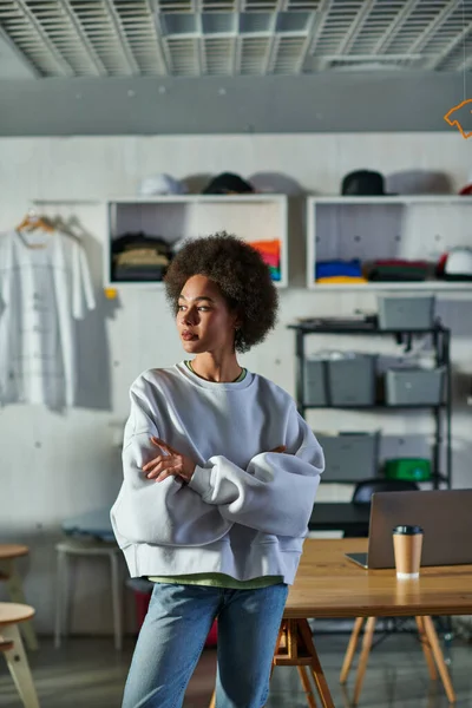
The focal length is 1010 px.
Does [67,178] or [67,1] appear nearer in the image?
[67,1]

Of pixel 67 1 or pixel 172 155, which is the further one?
pixel 172 155

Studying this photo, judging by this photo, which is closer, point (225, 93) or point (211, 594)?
point (211, 594)

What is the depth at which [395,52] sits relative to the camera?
18.5ft

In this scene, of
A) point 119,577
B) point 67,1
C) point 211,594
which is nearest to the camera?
point 211,594

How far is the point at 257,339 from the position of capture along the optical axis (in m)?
2.29

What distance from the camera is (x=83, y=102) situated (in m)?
5.85

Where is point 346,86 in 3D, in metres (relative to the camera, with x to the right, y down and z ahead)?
(0.64, -1.56, 5.86)

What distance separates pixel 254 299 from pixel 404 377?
130 inches

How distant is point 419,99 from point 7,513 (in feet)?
11.1

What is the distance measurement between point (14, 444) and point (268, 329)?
12.3ft

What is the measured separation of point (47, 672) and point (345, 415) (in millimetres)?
2119

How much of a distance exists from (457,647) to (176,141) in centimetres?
313

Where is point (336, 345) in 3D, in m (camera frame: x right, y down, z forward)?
(0.57, -0.05, 5.73)

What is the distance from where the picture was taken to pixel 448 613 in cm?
256

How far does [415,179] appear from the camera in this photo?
18.9ft

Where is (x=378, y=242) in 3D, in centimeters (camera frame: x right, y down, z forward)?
(81, -63, 572)

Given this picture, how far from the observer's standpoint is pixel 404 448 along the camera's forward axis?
572 centimetres

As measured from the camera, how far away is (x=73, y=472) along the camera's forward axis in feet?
18.9

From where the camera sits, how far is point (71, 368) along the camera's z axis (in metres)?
5.55

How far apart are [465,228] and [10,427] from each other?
284cm

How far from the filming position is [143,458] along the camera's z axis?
2004 millimetres

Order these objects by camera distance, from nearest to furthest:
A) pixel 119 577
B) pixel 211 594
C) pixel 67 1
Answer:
1. pixel 211 594
2. pixel 67 1
3. pixel 119 577
